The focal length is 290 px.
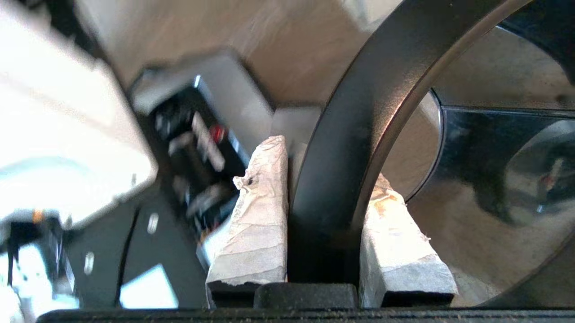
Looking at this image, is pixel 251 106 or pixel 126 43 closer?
pixel 251 106

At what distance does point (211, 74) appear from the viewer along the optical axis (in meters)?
0.63

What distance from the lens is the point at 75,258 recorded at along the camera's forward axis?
1.245 ft

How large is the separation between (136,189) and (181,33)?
76.0 centimetres

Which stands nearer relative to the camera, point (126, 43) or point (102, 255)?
point (102, 255)

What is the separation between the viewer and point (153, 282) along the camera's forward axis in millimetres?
351

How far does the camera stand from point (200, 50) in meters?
0.93

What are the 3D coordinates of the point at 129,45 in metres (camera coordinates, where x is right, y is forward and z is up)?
(-0.561, 0.999, 0.410)

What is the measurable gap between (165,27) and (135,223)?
844 mm

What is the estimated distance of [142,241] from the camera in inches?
14.38

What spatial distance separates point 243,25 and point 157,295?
80.2cm

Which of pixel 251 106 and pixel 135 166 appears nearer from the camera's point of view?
pixel 135 166

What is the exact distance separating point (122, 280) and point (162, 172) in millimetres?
143

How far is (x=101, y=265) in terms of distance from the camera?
14.53 inches

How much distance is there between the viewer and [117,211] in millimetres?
378

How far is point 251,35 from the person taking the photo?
2.888ft

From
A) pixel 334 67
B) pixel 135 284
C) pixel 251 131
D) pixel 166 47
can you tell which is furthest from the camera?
pixel 166 47

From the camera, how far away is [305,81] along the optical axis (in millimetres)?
804

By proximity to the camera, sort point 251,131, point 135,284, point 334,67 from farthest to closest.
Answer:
point 334,67 > point 251,131 > point 135,284

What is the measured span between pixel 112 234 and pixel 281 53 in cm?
65.5

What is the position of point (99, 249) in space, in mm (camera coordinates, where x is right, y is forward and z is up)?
(-249, 374, -114)

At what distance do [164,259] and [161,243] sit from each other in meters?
0.02

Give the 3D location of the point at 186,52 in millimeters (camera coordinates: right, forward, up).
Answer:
(-337, 936, 360)
